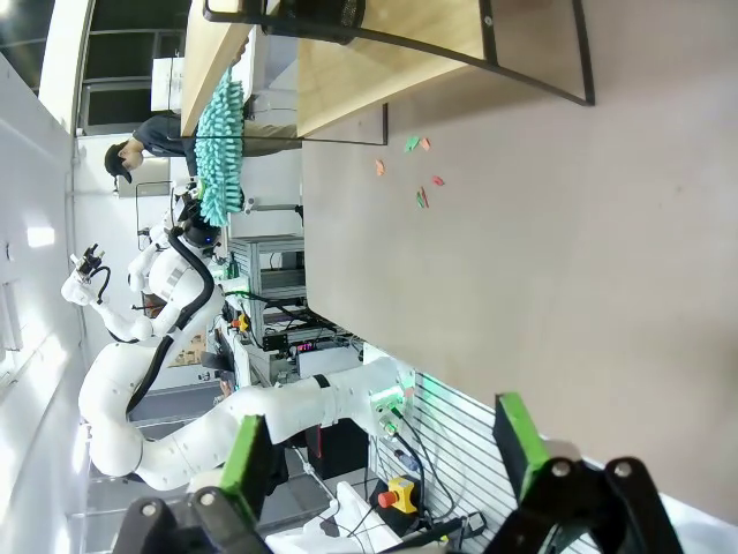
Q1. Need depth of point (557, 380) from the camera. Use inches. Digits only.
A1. 17.0

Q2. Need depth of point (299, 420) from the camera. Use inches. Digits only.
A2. 33.1

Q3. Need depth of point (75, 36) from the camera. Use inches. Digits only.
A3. 147.3

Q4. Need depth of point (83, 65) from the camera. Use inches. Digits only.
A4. 162.5

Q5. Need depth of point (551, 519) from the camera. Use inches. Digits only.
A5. 3.1

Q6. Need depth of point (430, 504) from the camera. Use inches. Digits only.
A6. 36.0

